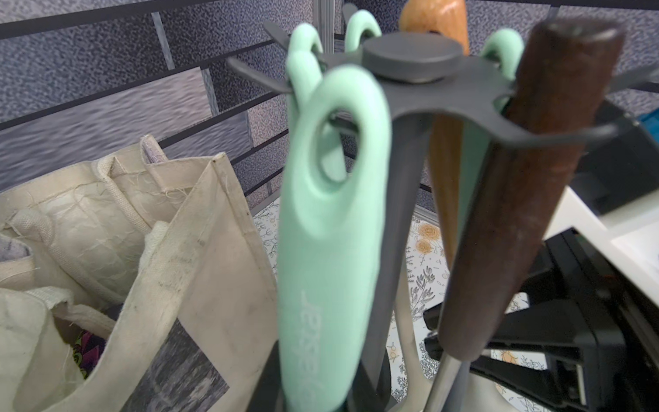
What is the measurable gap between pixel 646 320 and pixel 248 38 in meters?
0.56

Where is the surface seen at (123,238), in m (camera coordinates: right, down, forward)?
(-0.278, 0.040, 0.379)

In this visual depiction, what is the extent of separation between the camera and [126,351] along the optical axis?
15.0 centimetres

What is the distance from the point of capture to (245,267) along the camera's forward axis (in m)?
0.28

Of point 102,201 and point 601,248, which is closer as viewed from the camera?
point 601,248

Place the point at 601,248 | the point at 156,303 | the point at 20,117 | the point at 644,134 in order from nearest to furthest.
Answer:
the point at 644,134 → the point at 601,248 → the point at 156,303 → the point at 20,117

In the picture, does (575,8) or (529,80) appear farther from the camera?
(575,8)

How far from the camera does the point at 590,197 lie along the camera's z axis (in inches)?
4.37

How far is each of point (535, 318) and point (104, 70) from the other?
0.48 m

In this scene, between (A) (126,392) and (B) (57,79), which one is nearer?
(A) (126,392)

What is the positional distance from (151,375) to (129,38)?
14.83 inches

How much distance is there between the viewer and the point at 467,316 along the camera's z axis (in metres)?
0.10

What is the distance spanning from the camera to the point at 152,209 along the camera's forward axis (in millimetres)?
344

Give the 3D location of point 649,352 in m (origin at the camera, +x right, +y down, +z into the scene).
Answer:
(0.124, 0.053, 0.128)

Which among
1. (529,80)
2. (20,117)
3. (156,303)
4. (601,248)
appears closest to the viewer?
(529,80)

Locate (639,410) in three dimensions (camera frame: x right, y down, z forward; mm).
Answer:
(121, 75, 131)

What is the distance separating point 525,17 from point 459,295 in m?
0.49

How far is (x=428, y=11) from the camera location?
0.319 ft

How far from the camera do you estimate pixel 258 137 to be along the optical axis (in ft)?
2.00

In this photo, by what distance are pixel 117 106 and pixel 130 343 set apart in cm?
35.0

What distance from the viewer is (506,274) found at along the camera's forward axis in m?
0.09

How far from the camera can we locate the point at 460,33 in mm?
101

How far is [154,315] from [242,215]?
10.5cm
